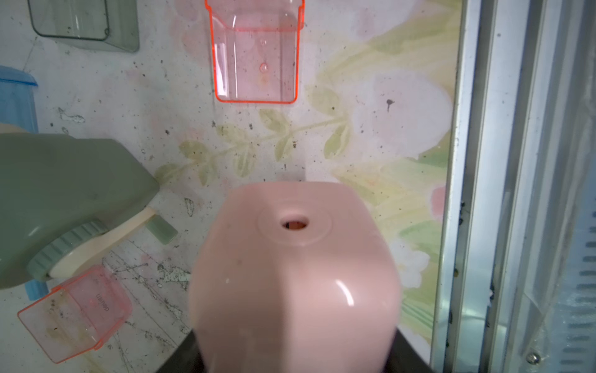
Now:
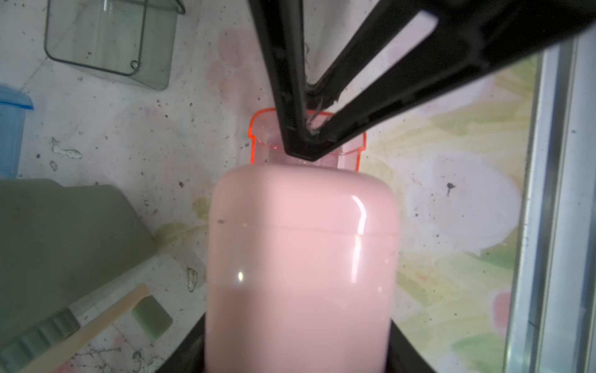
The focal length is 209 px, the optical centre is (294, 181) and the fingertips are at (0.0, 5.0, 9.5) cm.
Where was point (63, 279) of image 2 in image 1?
[90, 195]
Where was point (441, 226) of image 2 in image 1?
[384, 138]
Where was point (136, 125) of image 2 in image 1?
[121, 87]
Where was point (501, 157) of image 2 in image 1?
[434, 69]
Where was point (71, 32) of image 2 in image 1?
[50, 10]
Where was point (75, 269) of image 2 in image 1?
[97, 190]
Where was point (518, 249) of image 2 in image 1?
[450, 149]
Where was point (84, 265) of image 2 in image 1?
[103, 188]
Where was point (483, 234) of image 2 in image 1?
[420, 140]
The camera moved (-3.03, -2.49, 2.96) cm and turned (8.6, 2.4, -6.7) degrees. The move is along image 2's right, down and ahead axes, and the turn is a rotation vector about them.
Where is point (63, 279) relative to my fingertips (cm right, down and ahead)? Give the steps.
Match in image 1: (90, 195)
Lens distortion: small
Corrected for the turn = (90, 195) rotated by (-8.6, -2.4, 6.7) degrees = (67, 202)
Shift in y = 202 − 279 = -77 px
Pixels from centre = 202 − 181 = 21 px
Depth = (focal length × move down − pixels from centre × move ahead) ÷ shift = (209 × (-2.49) − 21 × 2.96) ÷ (-77) = (-520.41 − 62.16) ÷ (-77) = -582.57 ÷ (-77) = 7.6 cm
Right of the camera ≈ -8.4 cm
Down from the camera ≈ 3.3 cm
From the fingertips = (right, down, depth) − fingertips = (-8.4, 3.3, 7.6) − (0.0, 5.0, 9.5) = (-8.4, -1.7, -1.9) cm
Between the fingers? no
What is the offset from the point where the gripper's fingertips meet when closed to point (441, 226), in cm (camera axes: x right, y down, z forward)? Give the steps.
Match in image 1: (384, 138)
Lens distortion: small
Corrected for the turn = (384, 138) rotated by (-8.6, -2.4, 6.7) degrees = (375, 180)
Shift in x = 375 − 441 = -66 px
Pixels from centre = 375 − 294 = 81 px
Depth = (focal length × move right − pixels from centre × move ahead) ÷ shift = (209 × (-3.03) − 81 × 2.96) ÷ (-66) = (-633.27 − 239.76) ÷ (-66) = -873.03 ÷ (-66) = 13.2 cm
Right of the camera ≈ 9.4 cm
Down from the camera ≈ 2.7 cm
From the fingertips = (right, down, depth) − fingertips = (9.4, 2.7, 13.2) − (0.0, 5.0, 9.5) = (9.4, -2.3, 3.7) cm
Between the fingers? no
